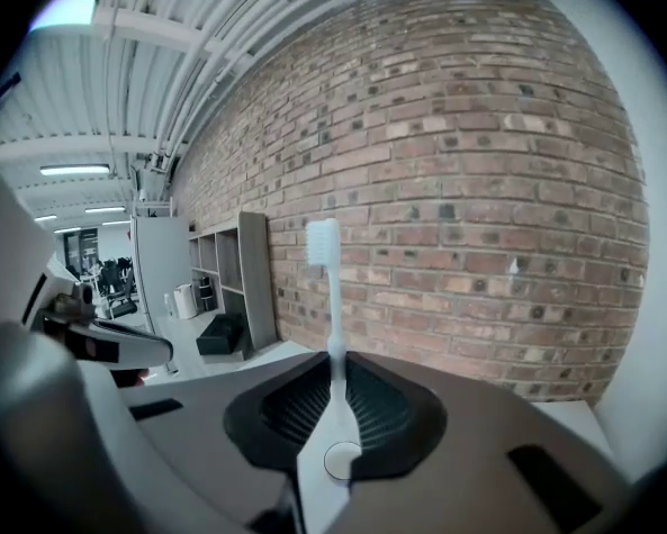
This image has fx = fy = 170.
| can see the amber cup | No |
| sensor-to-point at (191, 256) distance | 1069 millimetres |
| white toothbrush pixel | (335, 313) |
